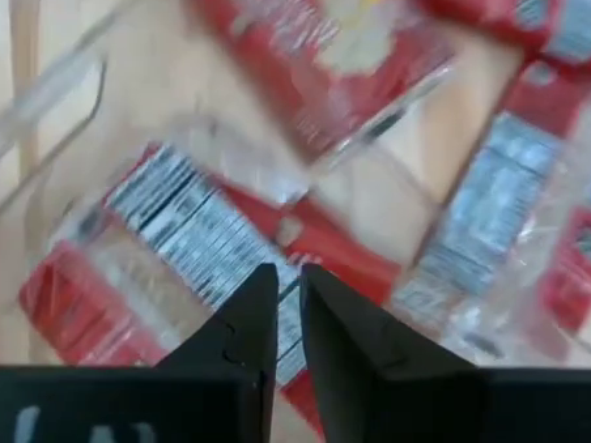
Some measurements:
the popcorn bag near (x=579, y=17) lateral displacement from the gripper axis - right by 182 mm
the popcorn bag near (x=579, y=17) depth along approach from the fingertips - 173 mm
